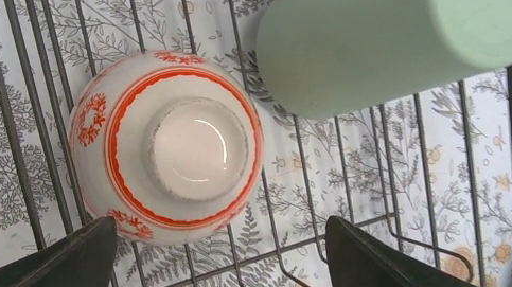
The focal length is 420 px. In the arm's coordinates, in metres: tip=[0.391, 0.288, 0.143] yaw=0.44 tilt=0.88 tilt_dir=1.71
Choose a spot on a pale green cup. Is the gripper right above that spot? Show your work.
Pale green cup: pixel (441, 6)
Spot straight below the gripper: (183, 208)
Error right in the picture ≈ 0.074 m
Error up in the picture ≈ 0.079 m
Picture right, in the arm's axes = (cos(yaw), sin(yaw)) = (cos(0.44), sin(0.44)) = (0.905, 0.426)
Picture up, in the arm's axes = (-sin(yaw), cos(yaw)) = (-0.426, 0.905)
Move = error right × picture right + error up × picture up = 0.074 × (0.905, 0.426) + 0.079 × (-0.426, 0.905) = (0.033, 0.103) m
Goal = tip + move = (0.391, 0.288) + (0.033, 0.103) = (0.424, 0.391) m
Distance to move = √(0.033² + 0.103²) = 0.108 m
Lined up (within 0.02 m)? 0.108 ≥ 0.02, so no
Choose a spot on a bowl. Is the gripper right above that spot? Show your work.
Bowl: pixel (165, 139)
Spot straight below the gripper: (183, 208)
Error right in the picture ≈ -0.011 m
Error up in the picture ≈ 0.032 m
Picture right, in the arm's axes = (cos(yaw), sin(yaw)) = (cos(0.44), sin(0.44)) = (0.905, 0.426)
Picture up, in the arm's axes = (-sin(yaw), cos(yaw)) = (-0.426, 0.905)
Move = error right × picture right + error up × picture up = -0.011 × (0.905, 0.426) + 0.032 × (-0.426, 0.905) = (-0.024, 0.024) m
Goal = tip + move = (0.391, 0.288) + (-0.024, 0.024) = (0.367, 0.312) m
Distance to move = √((-0.024)² + 0.024²) = 0.034 m
Lined up (within 0.02 m)? 0.034 ≥ 0.02, so no
